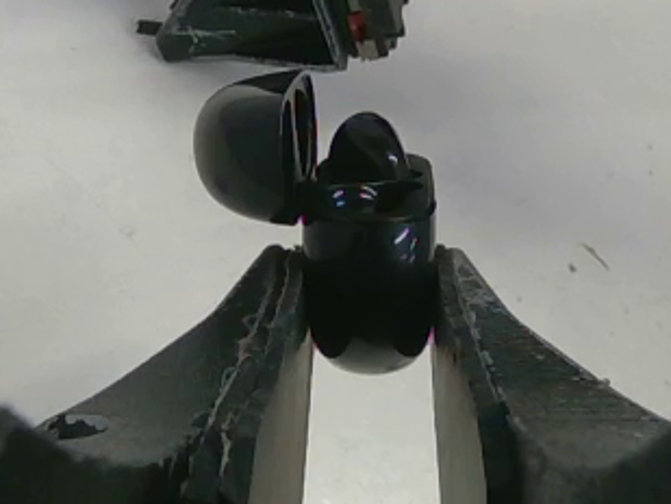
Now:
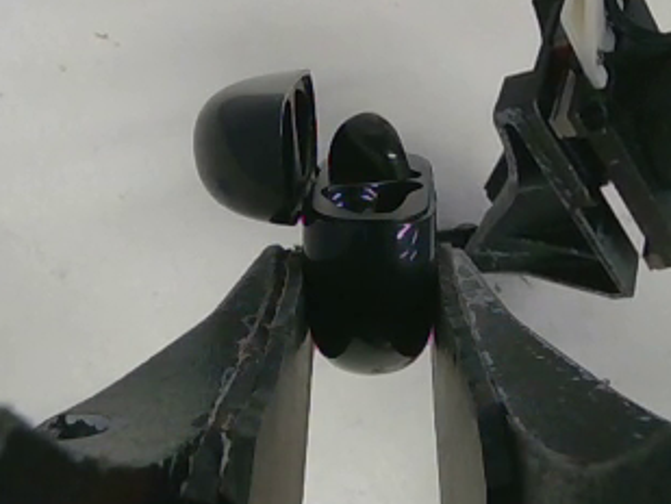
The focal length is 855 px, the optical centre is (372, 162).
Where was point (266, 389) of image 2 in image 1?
on the gripper
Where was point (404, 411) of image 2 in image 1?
hidden
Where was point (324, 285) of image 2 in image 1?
on the gripper
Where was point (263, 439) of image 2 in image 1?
on the gripper
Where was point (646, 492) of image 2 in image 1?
on the gripper
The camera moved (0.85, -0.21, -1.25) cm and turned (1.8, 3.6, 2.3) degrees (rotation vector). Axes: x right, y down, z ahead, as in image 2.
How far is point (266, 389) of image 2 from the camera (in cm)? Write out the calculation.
Match in image 1: it moves with the camera, so can't triangulate
Estimated depth ≈ 8.6 cm
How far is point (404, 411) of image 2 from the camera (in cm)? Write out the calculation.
Match in image 1: hidden, so can't triangulate
Estimated depth ≈ 32.5 cm
